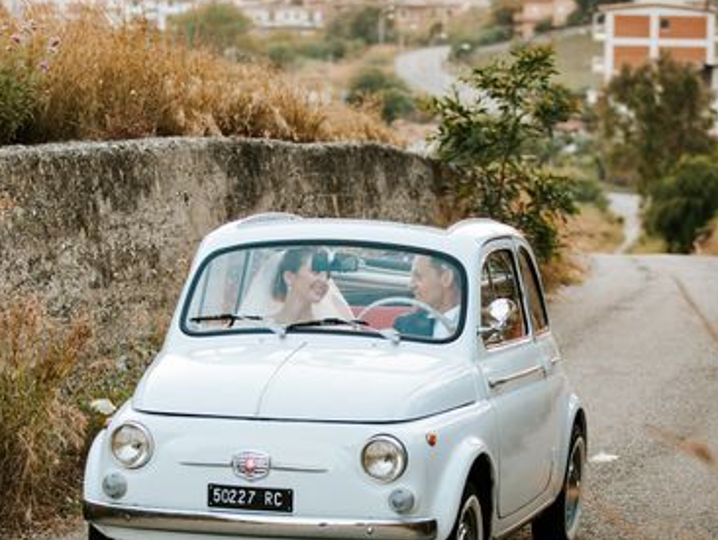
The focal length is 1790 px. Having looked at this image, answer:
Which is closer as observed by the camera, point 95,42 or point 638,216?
point 95,42

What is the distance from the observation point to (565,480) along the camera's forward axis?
963cm

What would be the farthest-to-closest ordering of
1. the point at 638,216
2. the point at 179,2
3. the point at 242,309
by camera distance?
the point at 638,216
the point at 179,2
the point at 242,309

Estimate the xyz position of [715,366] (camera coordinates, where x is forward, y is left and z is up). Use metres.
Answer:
(17.29, -3.46, -0.93)

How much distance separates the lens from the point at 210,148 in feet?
47.6

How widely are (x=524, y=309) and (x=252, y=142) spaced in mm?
6113

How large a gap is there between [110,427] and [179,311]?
1232mm

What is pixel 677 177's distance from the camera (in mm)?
62540

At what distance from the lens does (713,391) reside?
1547 centimetres

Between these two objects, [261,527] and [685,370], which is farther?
[685,370]

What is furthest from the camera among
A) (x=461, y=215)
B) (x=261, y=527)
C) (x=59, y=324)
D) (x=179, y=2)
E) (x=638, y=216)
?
(x=638, y=216)

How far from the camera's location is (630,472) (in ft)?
38.3

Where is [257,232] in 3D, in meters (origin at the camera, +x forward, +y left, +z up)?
(9.20, 0.52, 0.19)

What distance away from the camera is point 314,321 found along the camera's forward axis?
8.85 metres

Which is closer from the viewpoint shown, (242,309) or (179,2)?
(242,309)

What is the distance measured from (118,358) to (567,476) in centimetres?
404

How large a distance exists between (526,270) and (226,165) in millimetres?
5250

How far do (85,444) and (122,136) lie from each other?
3.55m

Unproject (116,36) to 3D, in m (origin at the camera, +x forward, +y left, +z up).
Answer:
(15.17, 2.04, 1.96)

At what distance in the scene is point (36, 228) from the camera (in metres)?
11.5

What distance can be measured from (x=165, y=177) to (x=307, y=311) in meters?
4.94

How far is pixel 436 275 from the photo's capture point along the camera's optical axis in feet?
29.5

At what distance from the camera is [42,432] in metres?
10.3
